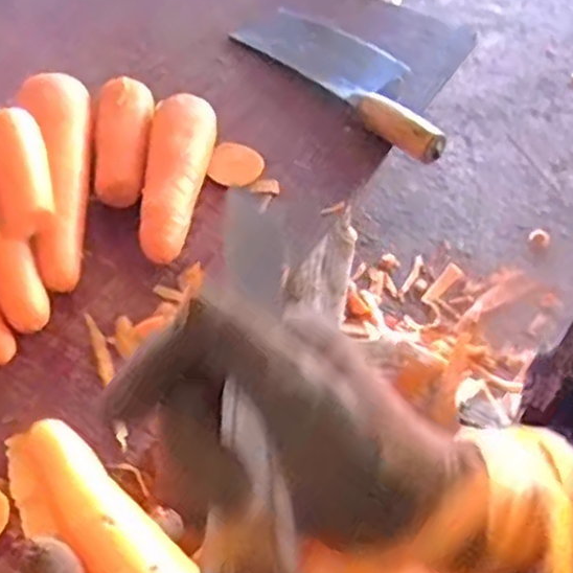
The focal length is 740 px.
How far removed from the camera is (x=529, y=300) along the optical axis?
1002 mm

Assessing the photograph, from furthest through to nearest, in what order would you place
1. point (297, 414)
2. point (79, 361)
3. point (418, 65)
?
point (418, 65) > point (79, 361) > point (297, 414)

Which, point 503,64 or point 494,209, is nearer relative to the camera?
point 494,209

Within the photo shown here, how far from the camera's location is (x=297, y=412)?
26.1cm

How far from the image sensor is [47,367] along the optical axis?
0.518 metres

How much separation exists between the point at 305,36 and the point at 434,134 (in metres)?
0.197

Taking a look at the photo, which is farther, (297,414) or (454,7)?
(454,7)

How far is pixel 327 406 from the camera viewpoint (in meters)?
0.259

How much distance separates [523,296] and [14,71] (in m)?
0.694

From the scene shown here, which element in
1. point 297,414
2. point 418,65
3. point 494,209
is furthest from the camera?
point 494,209

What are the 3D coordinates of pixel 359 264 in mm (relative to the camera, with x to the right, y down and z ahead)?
(100, -31, 1014)

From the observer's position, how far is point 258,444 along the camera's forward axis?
26.8 centimetres

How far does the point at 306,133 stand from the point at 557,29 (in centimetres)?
90.3

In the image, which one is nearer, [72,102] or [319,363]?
[319,363]

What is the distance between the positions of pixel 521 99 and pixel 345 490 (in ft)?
3.609

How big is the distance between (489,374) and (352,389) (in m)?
0.699

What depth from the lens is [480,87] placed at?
1251mm

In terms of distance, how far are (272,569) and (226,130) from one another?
0.471m

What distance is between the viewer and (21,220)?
0.527 metres

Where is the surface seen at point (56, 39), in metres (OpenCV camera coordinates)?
(-0.237, -0.256, 0.752)

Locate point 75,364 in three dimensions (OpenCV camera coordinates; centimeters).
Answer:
(-14.8, 5.4, 51.8)

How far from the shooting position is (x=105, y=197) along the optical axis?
0.583 m

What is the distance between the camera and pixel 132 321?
0.530 m
